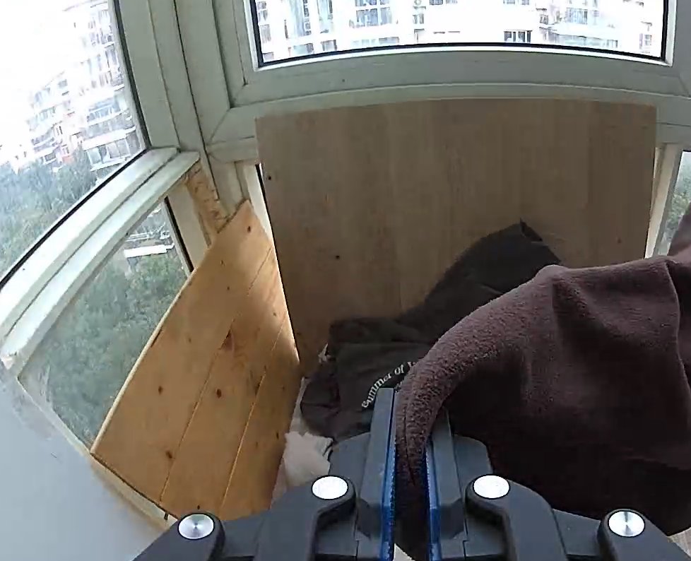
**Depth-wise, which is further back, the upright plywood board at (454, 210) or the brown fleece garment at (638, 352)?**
the upright plywood board

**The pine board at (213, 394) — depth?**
18.8 inches

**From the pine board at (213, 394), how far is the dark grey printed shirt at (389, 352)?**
9.8 inches

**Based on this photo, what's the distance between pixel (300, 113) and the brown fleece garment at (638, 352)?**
20.4 inches

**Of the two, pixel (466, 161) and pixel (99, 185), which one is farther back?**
pixel (466, 161)

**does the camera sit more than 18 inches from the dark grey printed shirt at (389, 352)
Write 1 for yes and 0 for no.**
1

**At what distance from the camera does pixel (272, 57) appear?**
22.1 inches

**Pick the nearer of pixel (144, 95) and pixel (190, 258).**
pixel (144, 95)

